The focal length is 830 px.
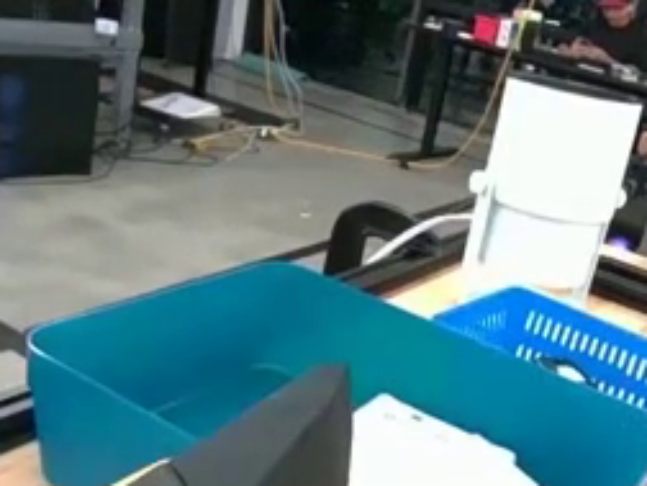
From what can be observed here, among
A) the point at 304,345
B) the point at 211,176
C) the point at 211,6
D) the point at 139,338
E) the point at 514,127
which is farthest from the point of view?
the point at 211,6

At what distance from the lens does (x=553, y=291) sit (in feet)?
2.086

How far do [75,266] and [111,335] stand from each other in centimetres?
232.9

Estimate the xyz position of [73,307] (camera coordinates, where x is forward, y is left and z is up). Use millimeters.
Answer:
(2379, 666, -176)

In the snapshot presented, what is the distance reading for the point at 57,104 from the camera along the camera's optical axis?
328.5 centimetres

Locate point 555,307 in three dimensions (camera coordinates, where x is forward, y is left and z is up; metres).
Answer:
(0.553, -0.159, -0.044)

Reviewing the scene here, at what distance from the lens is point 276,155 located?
4.251 metres

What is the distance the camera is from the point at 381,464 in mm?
406

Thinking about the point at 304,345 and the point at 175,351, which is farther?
the point at 304,345

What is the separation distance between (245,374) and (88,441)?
0.156m

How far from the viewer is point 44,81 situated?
126.59 inches

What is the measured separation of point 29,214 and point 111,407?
280.7 centimetres

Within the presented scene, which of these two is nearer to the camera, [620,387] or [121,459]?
[121,459]

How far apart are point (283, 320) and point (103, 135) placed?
339.9 centimetres

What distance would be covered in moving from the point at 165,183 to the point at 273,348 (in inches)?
123.32

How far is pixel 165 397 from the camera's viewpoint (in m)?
0.461

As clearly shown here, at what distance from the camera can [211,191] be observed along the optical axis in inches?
140.08

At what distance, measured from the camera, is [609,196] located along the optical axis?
617 mm

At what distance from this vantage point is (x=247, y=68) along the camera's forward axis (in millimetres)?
4983

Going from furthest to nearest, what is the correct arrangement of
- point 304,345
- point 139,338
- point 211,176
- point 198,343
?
point 211,176 > point 304,345 > point 198,343 > point 139,338

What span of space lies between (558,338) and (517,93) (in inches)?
7.33

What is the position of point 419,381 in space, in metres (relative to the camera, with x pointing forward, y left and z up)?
(0.472, -0.056, -0.079)

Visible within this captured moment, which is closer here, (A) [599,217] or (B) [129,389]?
(B) [129,389]
